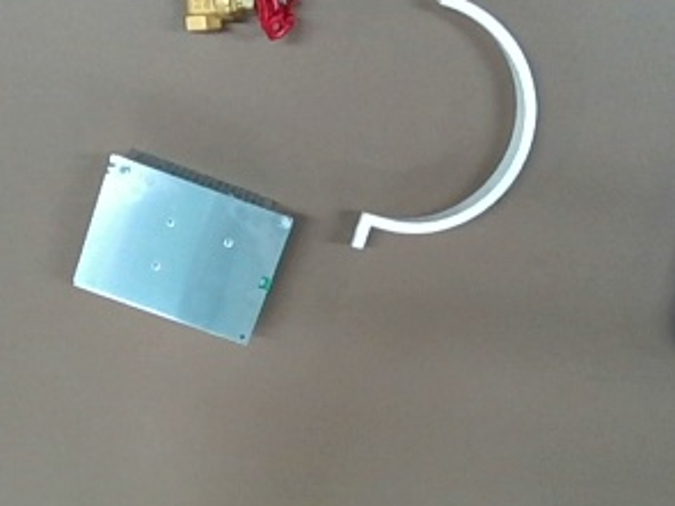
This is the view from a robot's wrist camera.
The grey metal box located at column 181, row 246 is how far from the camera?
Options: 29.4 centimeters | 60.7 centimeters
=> 60.7 centimeters
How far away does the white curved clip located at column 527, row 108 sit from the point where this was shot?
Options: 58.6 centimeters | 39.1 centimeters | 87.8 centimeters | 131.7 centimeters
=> 58.6 centimeters
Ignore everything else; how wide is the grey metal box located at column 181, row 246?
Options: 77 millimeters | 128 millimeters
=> 128 millimeters
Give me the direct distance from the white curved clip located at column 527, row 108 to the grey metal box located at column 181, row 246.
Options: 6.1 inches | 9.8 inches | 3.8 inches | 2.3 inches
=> 9.8 inches
